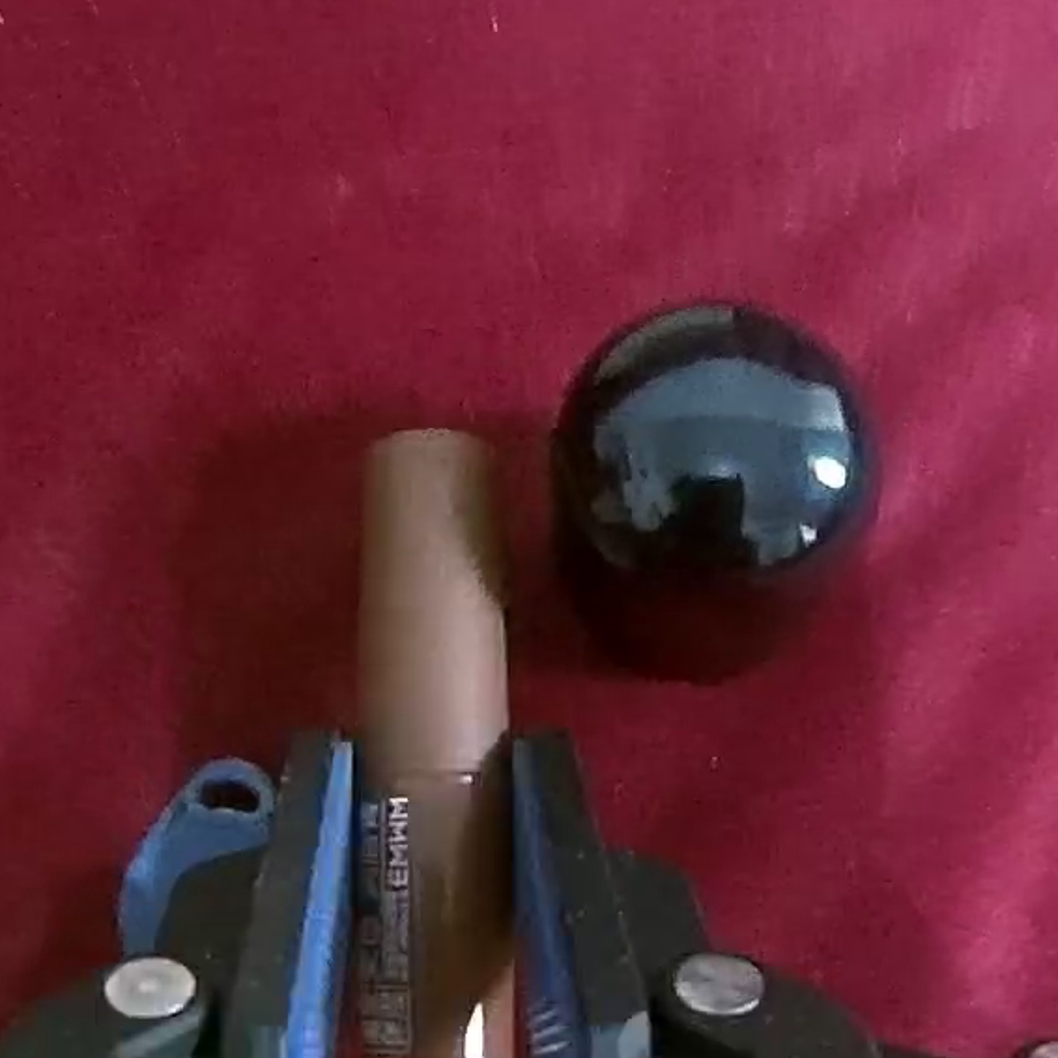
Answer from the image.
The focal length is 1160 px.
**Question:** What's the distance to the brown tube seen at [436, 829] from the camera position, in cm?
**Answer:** 11.2 centimeters.

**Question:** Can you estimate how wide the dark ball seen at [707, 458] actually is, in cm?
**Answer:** 3.6 centimeters.

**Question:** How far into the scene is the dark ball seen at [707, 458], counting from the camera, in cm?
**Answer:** 11.9 centimeters.

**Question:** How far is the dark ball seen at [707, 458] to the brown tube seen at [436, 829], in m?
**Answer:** 0.047 meters.

